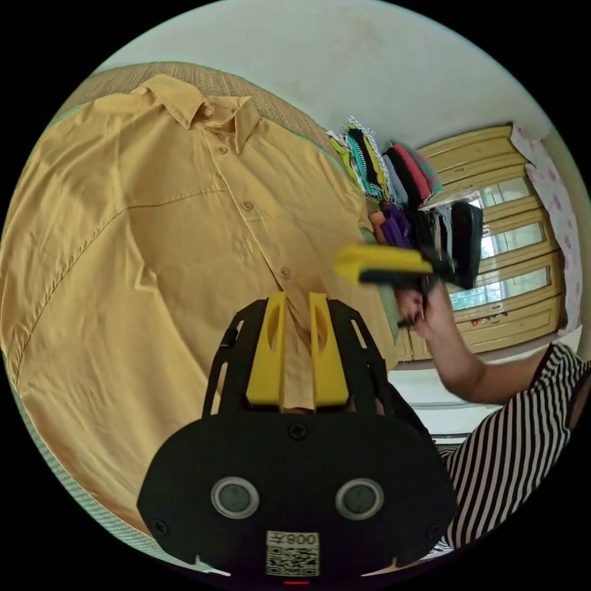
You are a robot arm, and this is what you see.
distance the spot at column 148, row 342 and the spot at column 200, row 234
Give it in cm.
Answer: 10.5 cm
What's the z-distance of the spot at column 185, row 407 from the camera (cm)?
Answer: 10.5 cm
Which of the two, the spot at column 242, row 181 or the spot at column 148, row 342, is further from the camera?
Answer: The spot at column 242, row 181
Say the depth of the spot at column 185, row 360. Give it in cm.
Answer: 11.4 cm
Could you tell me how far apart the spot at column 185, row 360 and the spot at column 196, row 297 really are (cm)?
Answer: 5.2 cm
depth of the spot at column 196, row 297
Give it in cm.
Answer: 13.0 cm
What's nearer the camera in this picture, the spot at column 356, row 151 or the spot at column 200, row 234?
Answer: The spot at column 200, row 234
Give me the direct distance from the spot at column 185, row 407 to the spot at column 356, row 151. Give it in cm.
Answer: 87.1 cm
